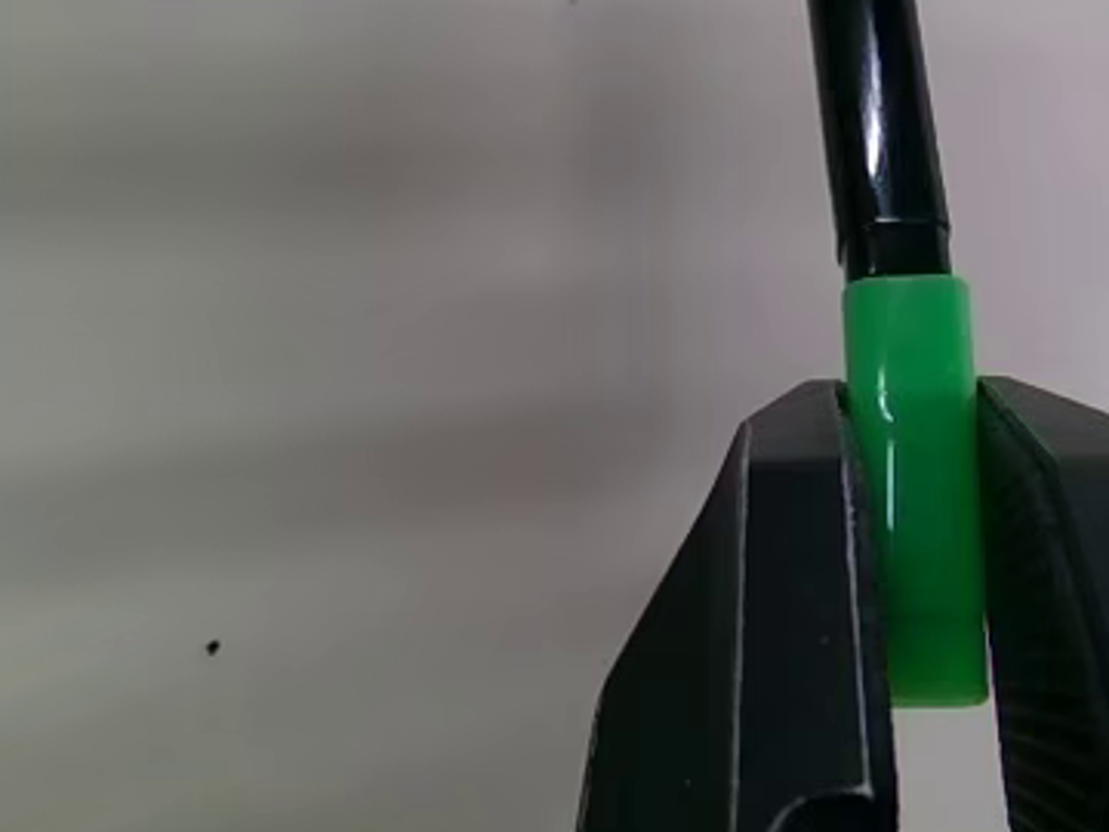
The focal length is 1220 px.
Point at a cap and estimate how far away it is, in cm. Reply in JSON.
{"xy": [916, 473], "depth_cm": 9.4}
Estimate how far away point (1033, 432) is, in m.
0.083
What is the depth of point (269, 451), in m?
0.163
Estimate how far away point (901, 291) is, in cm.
10.0
